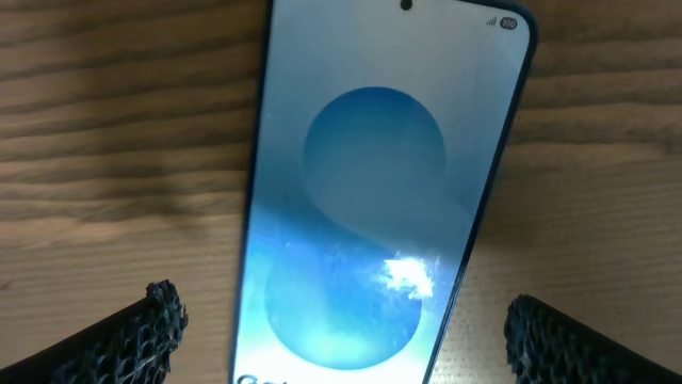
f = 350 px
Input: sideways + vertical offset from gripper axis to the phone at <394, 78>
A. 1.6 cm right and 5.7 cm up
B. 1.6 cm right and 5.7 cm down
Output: A.
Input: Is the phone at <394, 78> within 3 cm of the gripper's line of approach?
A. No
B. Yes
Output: A.
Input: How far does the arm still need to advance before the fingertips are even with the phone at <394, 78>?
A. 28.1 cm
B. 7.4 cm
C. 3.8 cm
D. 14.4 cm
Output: C.
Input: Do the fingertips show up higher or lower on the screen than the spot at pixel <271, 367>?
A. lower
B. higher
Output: B.
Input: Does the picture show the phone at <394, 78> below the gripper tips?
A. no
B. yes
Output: A.
